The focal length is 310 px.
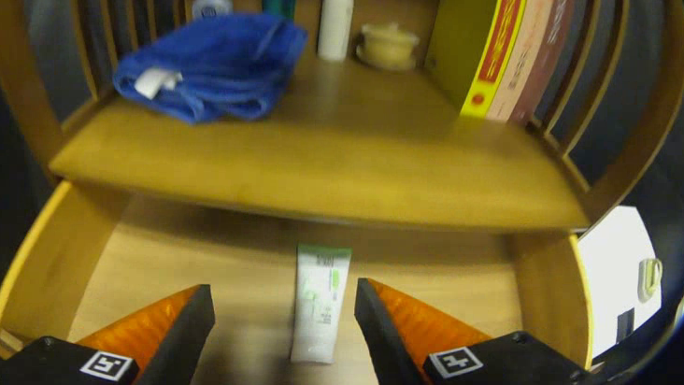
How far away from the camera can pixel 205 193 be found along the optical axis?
0.211 meters

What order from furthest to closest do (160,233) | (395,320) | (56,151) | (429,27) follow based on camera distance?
(429,27)
(160,233)
(56,151)
(395,320)

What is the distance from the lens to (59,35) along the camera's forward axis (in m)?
0.464

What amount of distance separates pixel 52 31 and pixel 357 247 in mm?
994

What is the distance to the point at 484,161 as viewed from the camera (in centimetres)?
30.2

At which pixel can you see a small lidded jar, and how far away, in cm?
(387, 45), 41.4 cm

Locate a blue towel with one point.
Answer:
[214,66]

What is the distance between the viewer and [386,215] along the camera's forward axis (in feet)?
0.756

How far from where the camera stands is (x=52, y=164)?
188 millimetres

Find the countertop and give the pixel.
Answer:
(334, 167)

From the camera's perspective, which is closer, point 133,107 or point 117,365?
point 117,365

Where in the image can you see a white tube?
[320, 302]

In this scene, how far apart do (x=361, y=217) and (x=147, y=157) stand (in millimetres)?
188

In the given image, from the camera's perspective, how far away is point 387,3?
39.2 centimetres

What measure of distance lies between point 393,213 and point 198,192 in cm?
14.9

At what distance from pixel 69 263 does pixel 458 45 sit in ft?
1.802

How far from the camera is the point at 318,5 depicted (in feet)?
1.313

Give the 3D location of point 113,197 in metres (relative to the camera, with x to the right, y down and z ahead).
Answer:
(-0.249, 0.012, 0.270)

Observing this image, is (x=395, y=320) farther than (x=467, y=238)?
No

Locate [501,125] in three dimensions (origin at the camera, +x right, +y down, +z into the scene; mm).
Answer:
(220, -96, 367)

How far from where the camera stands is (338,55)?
443mm
